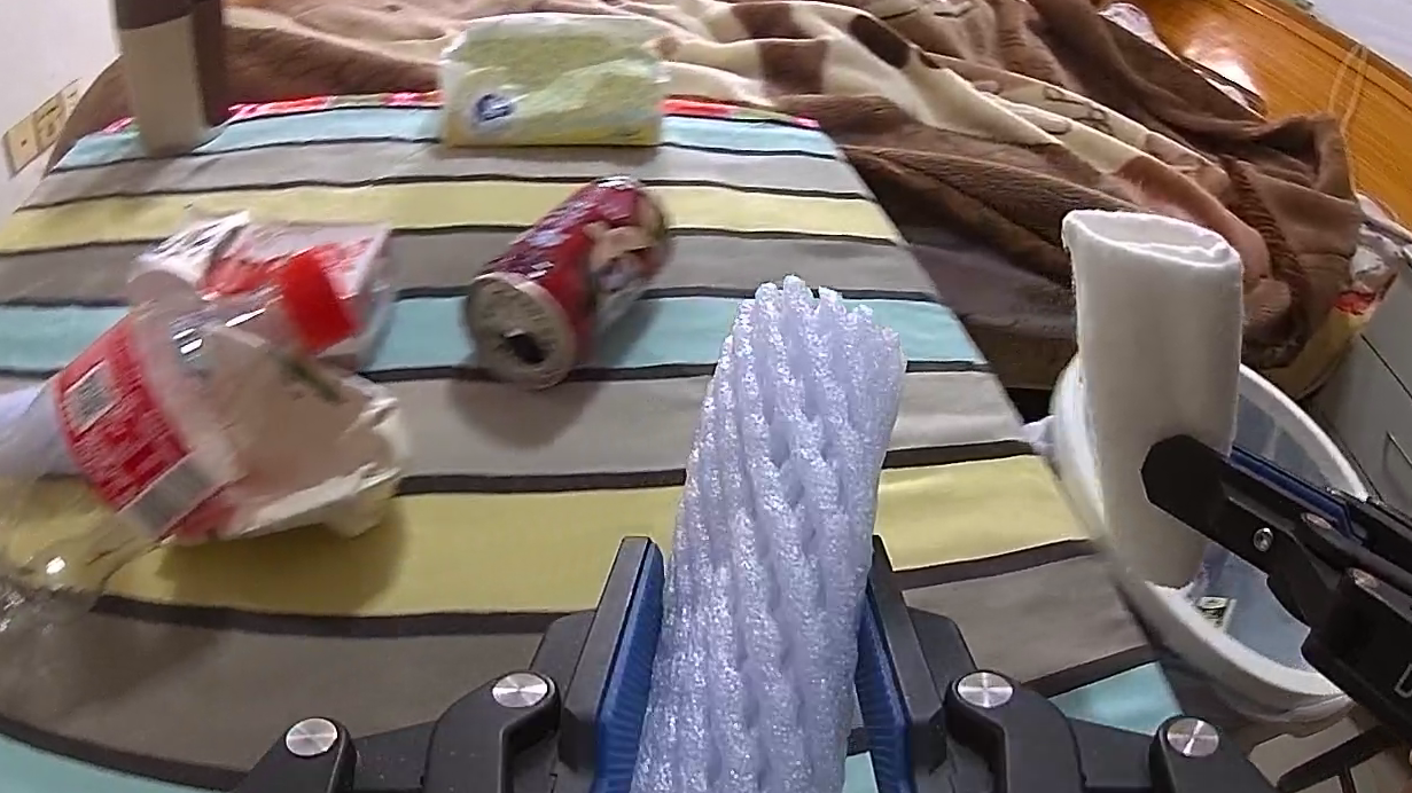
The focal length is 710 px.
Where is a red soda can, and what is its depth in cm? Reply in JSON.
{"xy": [570, 299], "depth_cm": 23.3}
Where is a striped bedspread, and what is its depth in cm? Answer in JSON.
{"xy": [490, 557], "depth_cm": 19.9}
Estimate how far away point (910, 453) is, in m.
0.269
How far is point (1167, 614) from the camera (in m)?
0.226
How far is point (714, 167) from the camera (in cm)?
41.0
